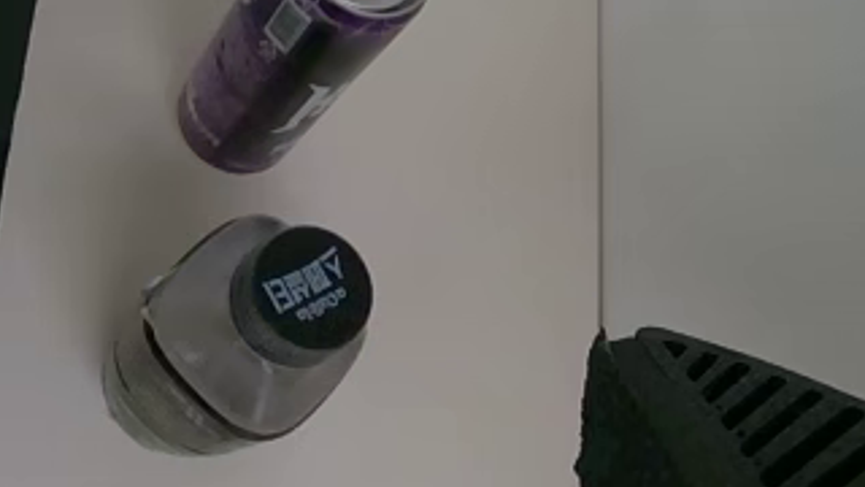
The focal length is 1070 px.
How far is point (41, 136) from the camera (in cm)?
46.5
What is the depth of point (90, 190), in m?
0.467
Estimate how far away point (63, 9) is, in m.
0.484
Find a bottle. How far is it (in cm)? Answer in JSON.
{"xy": [250, 331], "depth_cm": 31.0}
